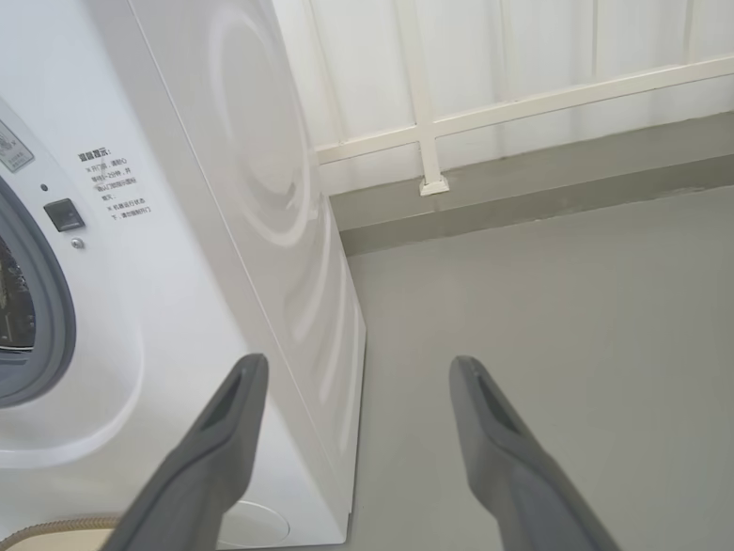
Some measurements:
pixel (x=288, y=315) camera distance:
0.442 m
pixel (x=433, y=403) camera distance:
0.658 m
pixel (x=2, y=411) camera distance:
0.430 m
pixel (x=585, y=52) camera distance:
1.016 m
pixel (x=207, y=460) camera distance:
0.070 m
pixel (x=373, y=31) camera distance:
0.993 m
